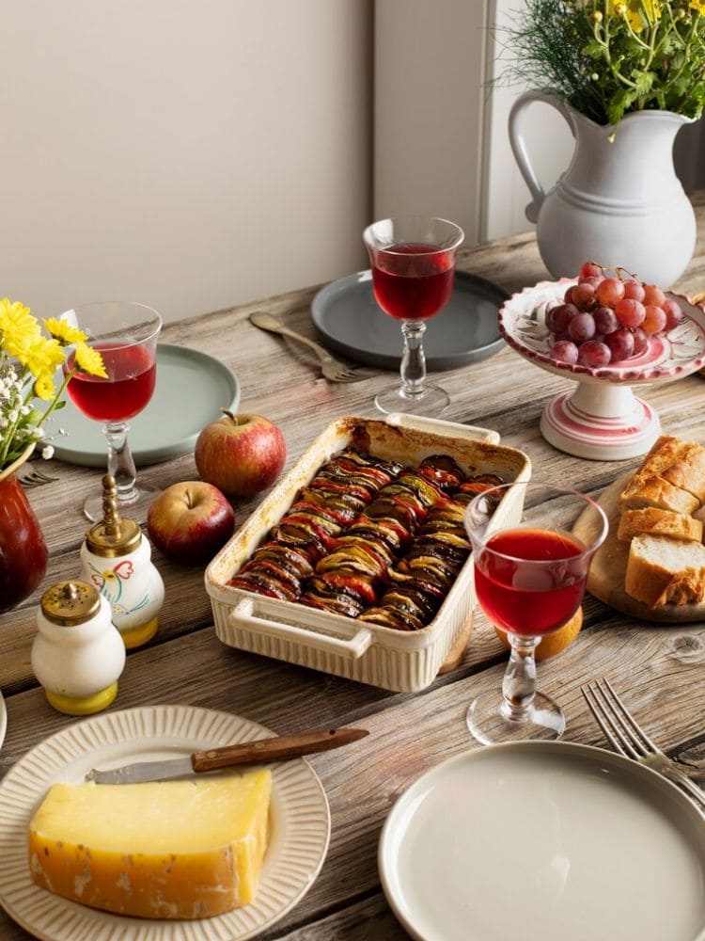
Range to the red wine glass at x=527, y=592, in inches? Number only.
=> 41
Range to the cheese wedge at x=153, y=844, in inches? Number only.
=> 39
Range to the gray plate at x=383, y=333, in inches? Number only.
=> 64
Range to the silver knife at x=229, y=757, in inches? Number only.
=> 41
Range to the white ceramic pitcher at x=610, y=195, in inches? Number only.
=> 62
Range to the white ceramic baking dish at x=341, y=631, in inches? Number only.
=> 44
